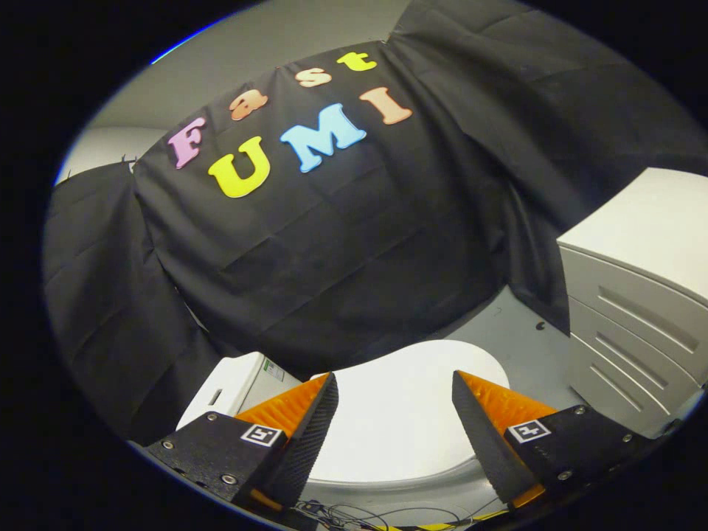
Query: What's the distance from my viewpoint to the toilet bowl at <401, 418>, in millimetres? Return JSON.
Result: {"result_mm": 333}
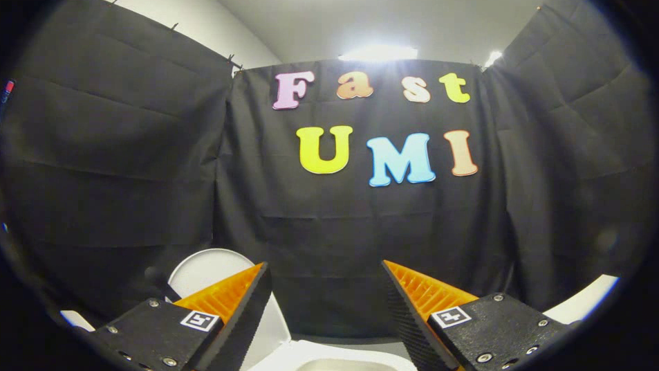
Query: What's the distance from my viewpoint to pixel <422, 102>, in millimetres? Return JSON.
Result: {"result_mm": 1295}
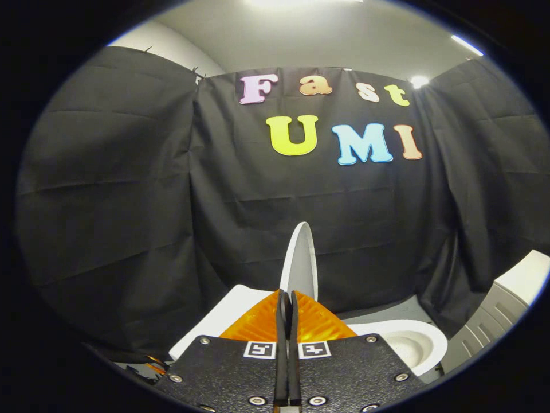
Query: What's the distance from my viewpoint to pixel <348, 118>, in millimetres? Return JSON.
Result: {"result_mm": 1088}
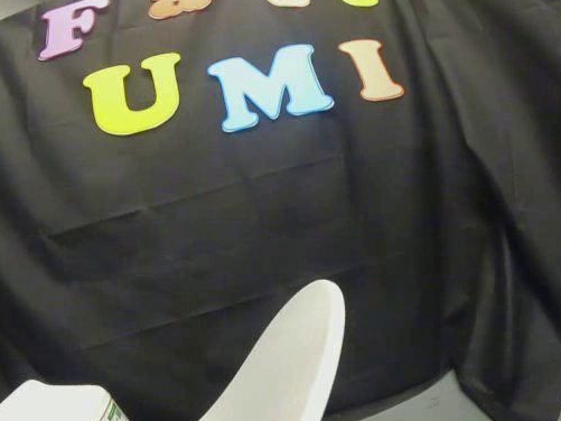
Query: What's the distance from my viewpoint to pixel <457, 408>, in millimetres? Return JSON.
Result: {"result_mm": 944}
